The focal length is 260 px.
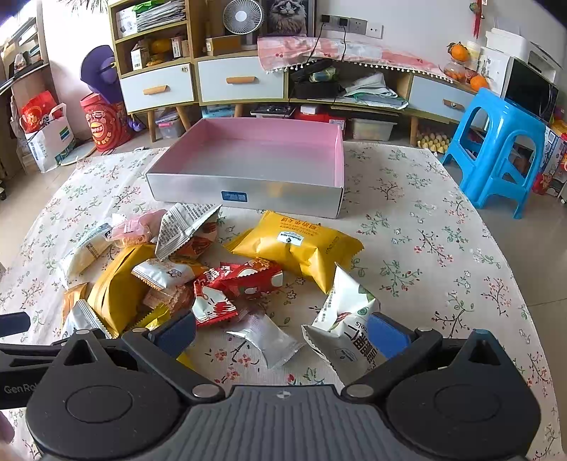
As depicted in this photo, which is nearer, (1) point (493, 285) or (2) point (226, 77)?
(1) point (493, 285)

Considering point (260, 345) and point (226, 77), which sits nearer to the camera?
point (260, 345)

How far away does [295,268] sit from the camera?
0.24 meters

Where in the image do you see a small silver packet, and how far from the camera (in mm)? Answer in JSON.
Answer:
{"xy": [268, 340], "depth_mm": 197}

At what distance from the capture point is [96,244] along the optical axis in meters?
0.27

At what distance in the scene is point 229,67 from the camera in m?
0.88

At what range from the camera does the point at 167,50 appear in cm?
89.1

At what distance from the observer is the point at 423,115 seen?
0.98 m

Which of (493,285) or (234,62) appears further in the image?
(234,62)

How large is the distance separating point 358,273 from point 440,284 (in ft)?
0.31

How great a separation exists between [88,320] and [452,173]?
1.33 metres

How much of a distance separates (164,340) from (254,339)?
111 mm

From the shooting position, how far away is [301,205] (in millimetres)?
300

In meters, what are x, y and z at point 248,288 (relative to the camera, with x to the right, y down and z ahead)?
(-0.029, 0.030, 0.205)

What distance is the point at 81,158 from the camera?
1.13 m

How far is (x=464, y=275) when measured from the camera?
257mm

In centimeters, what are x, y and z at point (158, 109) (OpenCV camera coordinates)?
(-63.0, -70.1, 106.7)

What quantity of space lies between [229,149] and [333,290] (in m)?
0.33
